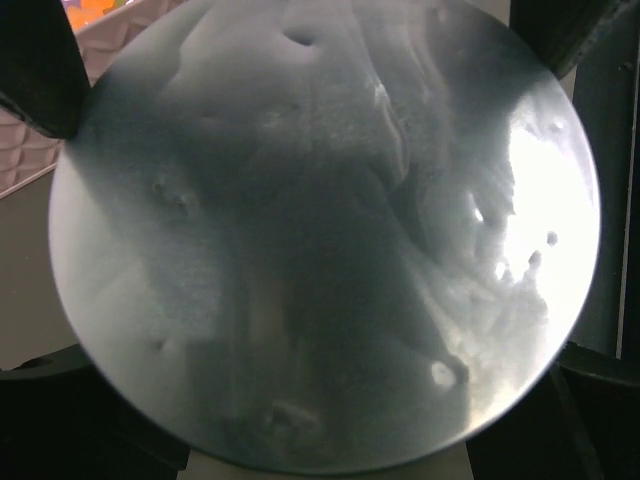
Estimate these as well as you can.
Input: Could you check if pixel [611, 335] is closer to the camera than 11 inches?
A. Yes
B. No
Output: A. Yes
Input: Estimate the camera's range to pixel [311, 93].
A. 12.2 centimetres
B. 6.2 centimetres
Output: B. 6.2 centimetres
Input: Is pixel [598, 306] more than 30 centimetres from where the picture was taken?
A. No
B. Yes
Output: A. No
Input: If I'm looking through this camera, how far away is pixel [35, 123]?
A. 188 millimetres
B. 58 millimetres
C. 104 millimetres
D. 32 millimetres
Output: B. 58 millimetres
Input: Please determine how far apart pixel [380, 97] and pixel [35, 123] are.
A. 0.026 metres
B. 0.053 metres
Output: B. 0.053 metres
